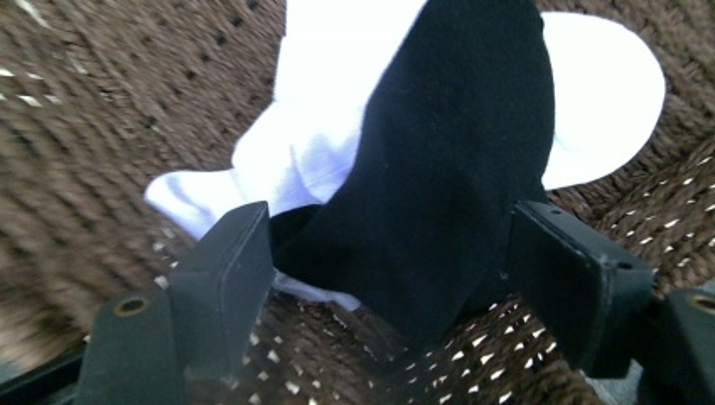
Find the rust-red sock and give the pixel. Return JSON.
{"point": null}

Depth reading at pixel (643, 272)? (in cm) Return JSON.
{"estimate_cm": 6.4}

Locate a black sock with one point. Return JSON.
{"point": [447, 169]}

